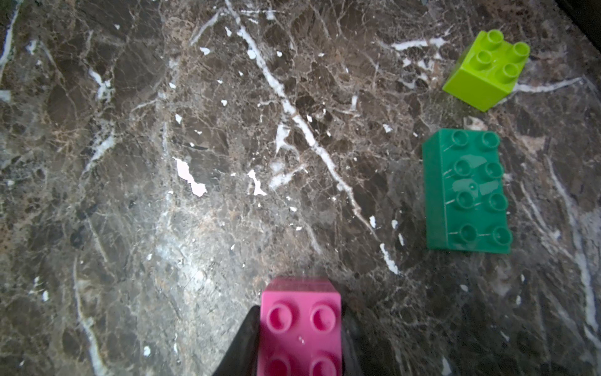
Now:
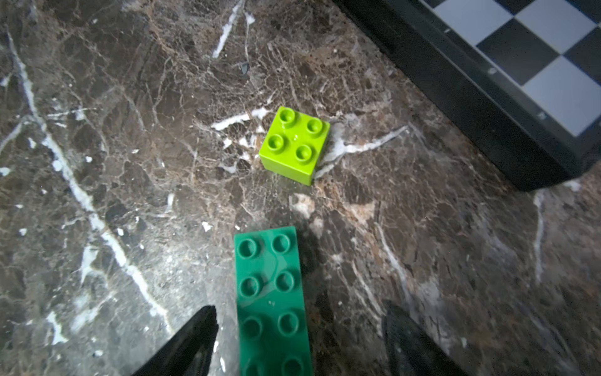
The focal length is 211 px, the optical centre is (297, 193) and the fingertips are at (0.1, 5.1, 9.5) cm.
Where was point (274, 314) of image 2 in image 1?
[479, 194]
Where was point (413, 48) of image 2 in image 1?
out of view
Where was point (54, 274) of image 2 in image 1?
[253, 142]
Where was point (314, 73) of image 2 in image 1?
[491, 15]
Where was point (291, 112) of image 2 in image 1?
[497, 34]
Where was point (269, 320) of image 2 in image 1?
[475, 198]
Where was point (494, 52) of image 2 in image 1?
out of view
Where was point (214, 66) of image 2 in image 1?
out of view
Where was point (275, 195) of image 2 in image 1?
[451, 115]
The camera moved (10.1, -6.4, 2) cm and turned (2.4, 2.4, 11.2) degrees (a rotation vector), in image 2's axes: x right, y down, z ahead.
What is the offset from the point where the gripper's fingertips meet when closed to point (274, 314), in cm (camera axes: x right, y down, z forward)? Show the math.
Same point in image 1: (479, 194)
Lens distortion: small
Without the rotation = (479, 194) rotated by (-2.4, -2.4, -11.2) degrees = (461, 169)
Shift in x = 461 − 274 = 187 px
Pixels from centre = 461 − 297 = 164 px
Depth = (focal length × move right − pixels from centre × move ahead) / shift = (211 × 10.1 − 164 × 2) / 187 = (2131.1 − 328) / 187 = 1803.1 / 187 = 9.6 cm
Right of the camera ≈ -1.1 cm
Down from the camera ≈ 5.1 cm
Offset = (right, down, depth) − fingertips = (-1.1, 5.1, 9.6) − (0.1, 5.1, 9.5) = (-1.2, 0.0, 0.1) cm
Between the fingers? yes
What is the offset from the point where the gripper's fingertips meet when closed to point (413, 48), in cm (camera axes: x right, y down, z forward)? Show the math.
Same point in image 1: out of view, so can't triangulate
Depth ≈ 12.9 cm
Right of the camera ≈ 7.1 cm
Down from the camera ≈ -8.3 cm
Offset = (right, down, depth) − fingertips = (7.1, -8.3, 12.9) − (0.1, 5.1, 9.5) = (7.0, -13.4, 3.4) cm
Between the fingers? no
